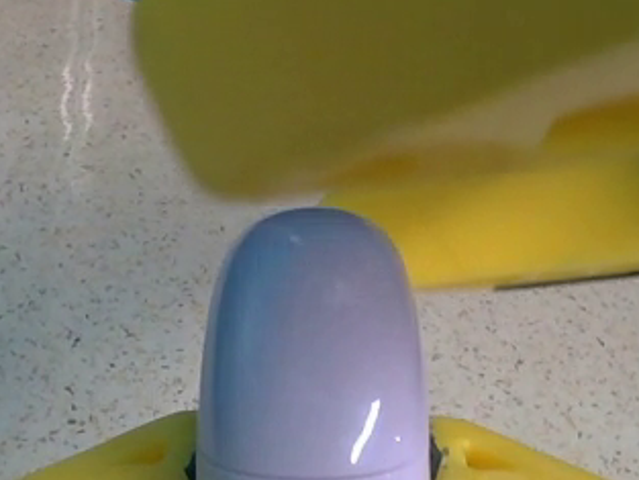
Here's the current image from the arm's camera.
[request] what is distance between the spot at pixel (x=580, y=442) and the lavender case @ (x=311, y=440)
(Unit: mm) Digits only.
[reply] 341
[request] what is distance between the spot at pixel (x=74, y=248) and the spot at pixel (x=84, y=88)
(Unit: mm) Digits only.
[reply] 164
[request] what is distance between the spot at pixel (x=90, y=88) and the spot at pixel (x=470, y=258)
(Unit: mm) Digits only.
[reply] 434
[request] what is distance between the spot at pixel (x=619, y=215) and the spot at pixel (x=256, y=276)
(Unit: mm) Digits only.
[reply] 82
